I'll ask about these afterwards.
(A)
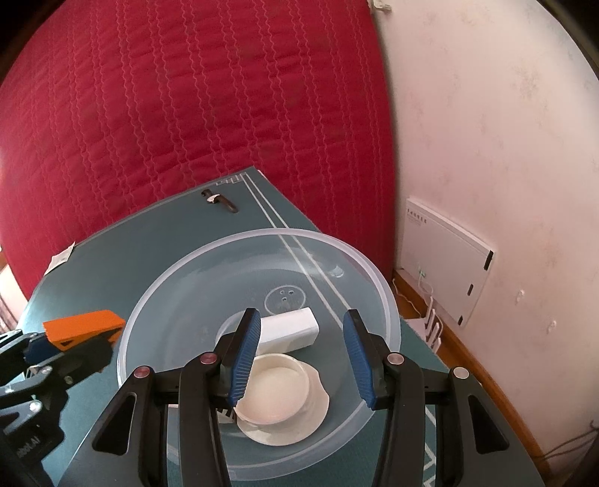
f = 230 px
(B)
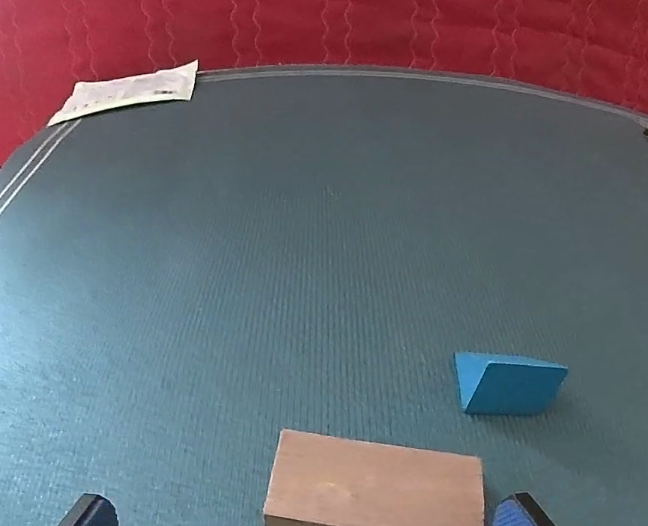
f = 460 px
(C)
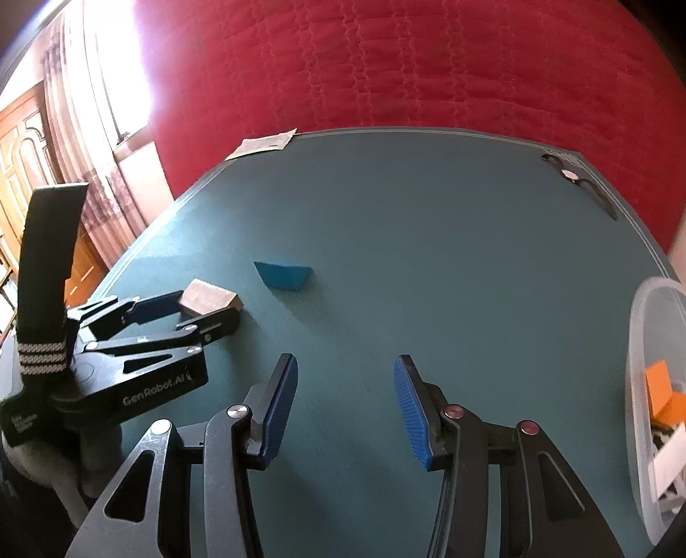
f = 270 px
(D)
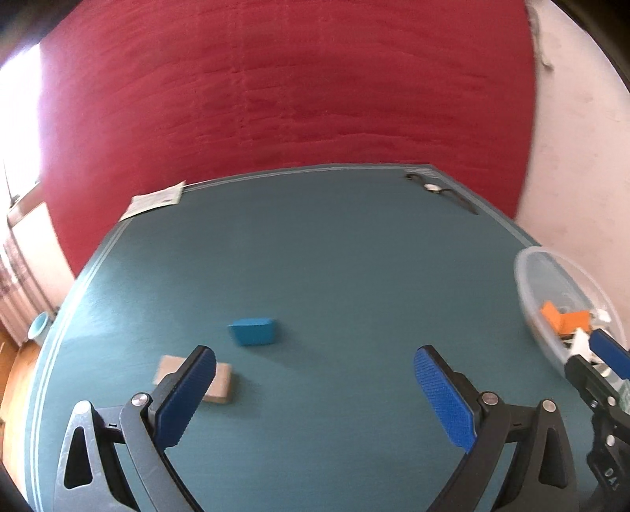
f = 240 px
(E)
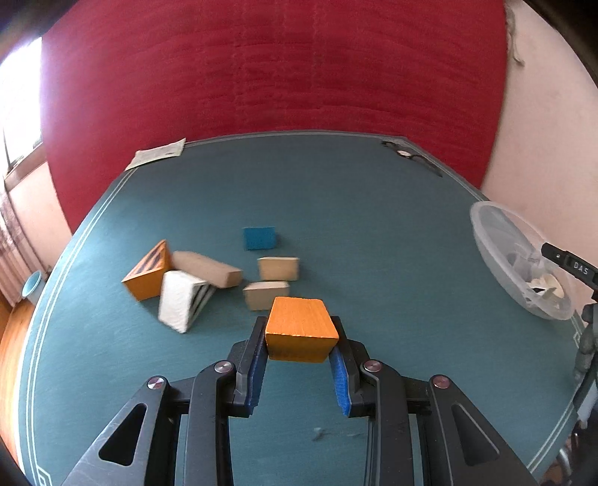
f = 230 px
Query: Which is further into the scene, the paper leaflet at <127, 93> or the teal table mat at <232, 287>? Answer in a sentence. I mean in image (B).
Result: That would be the paper leaflet.
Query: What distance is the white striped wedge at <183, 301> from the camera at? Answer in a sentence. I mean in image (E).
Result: It's roughly 15.1 cm from the lens.
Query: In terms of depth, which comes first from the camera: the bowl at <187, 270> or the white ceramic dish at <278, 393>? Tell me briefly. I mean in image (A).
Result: The white ceramic dish, by the look of it.
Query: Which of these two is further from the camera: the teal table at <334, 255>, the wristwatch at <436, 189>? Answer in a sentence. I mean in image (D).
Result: The wristwatch sits farther back.
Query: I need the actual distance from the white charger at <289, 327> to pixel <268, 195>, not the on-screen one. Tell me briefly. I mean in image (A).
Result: About 31.0 cm apart.
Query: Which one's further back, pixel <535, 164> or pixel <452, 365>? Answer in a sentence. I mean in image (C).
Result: That would be pixel <535, 164>.
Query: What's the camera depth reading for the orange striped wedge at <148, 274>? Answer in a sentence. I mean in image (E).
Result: The orange striped wedge at <148, 274> sits about 15.4 cm away.
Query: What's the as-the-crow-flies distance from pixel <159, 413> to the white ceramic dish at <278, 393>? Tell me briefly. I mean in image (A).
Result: Approximately 7.5 cm.
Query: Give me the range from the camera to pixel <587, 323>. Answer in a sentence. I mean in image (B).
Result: It's 18.0 cm away.
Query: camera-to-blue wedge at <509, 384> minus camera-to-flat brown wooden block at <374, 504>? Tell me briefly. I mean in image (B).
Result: 2.9 cm, approximately.
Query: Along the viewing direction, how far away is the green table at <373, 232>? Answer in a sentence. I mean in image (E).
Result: It's roughly 24.4 cm from the lens.
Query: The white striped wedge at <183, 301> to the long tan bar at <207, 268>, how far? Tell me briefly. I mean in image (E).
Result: Best guess: 3.1 cm.
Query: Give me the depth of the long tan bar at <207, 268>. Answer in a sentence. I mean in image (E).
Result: I'd say 16.6 cm.
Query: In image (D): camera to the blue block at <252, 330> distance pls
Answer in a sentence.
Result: I'd estimate 17.3 cm.
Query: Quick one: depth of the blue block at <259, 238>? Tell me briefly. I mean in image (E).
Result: About 20.9 cm from the camera.
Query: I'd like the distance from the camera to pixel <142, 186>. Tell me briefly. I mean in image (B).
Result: Around 26.3 cm.
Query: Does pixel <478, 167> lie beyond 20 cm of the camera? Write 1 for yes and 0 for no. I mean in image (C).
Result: 1
